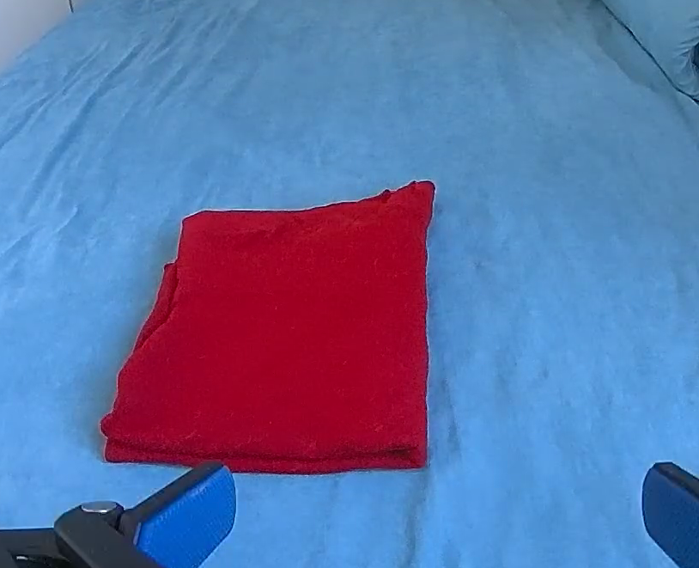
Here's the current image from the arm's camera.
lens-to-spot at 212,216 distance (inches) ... 24.9
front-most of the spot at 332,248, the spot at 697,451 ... spot at 697,451
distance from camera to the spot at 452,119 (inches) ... 31.3
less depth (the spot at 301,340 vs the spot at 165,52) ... spot at 301,340
